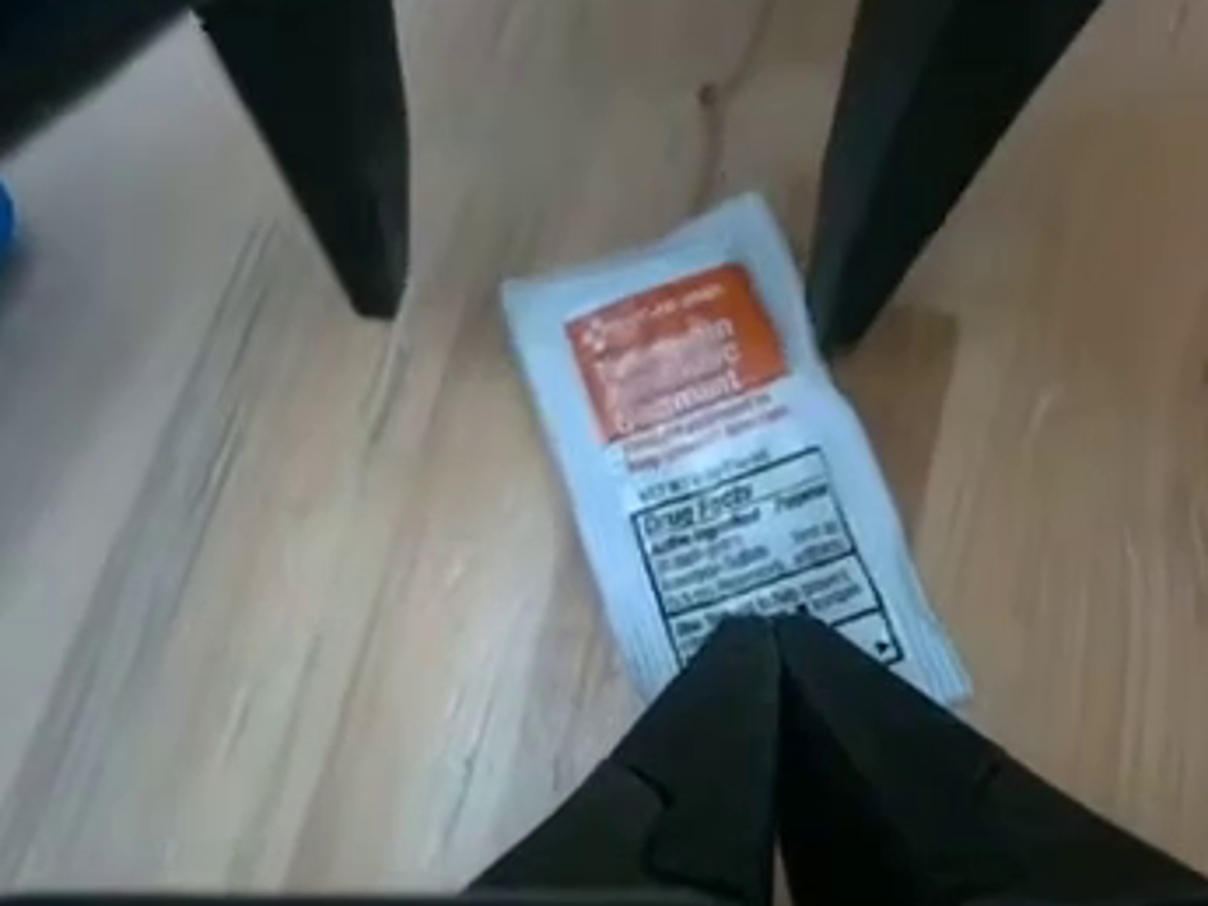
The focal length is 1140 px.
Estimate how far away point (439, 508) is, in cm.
12.5
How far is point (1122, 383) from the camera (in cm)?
11.8
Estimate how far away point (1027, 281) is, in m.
0.124
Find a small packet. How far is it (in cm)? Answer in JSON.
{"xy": [719, 484], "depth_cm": 12.1}
